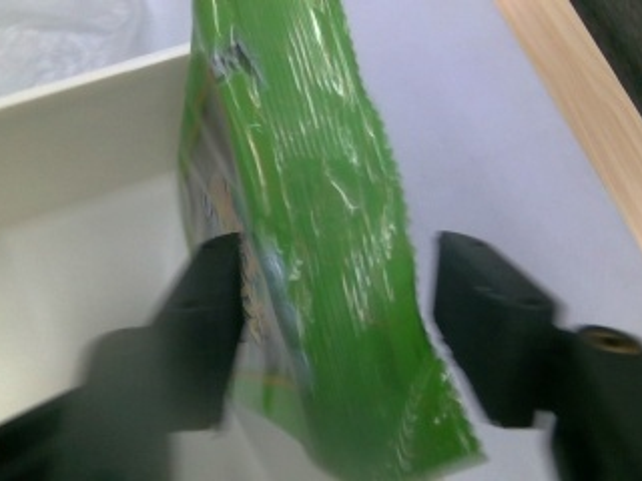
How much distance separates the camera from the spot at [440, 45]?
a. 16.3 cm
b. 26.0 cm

b

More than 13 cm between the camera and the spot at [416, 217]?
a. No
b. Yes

b

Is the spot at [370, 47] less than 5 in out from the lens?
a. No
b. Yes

a

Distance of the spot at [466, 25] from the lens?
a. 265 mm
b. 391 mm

a

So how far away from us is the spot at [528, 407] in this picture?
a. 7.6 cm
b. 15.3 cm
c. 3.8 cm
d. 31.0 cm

a

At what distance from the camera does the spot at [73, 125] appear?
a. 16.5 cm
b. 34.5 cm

a

